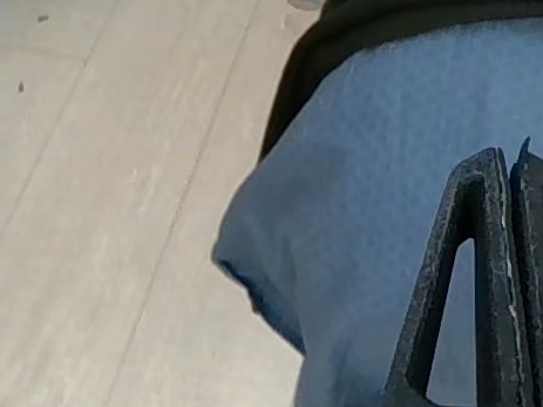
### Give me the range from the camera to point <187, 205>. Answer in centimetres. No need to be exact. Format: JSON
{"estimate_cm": 106}

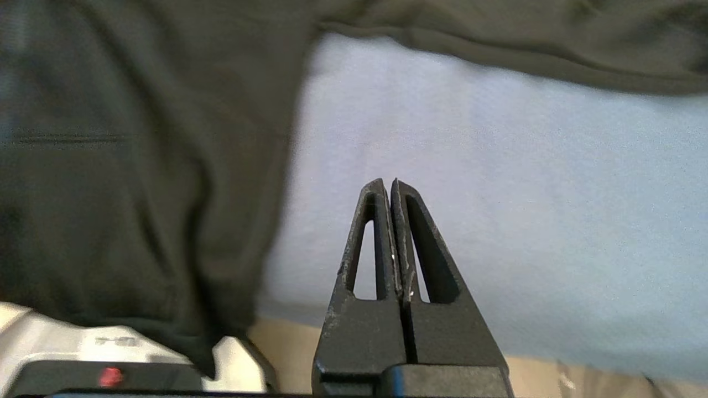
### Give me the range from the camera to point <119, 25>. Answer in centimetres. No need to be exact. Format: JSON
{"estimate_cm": 31}

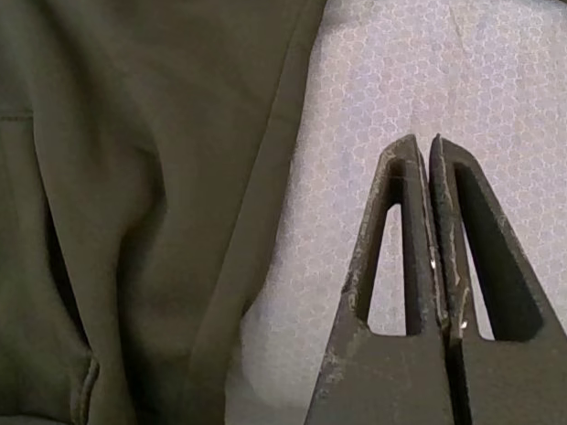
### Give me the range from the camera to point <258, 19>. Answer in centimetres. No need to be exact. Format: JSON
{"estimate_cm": 31}

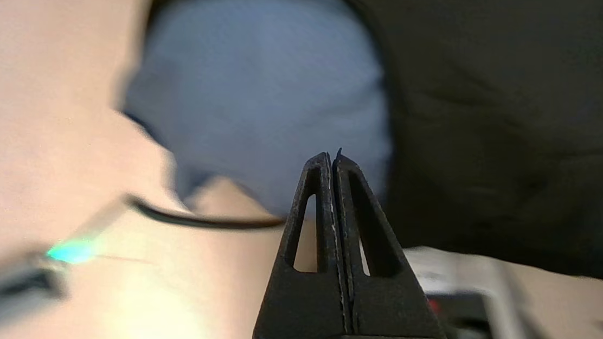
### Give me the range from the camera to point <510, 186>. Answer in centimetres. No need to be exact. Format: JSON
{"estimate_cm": 34}

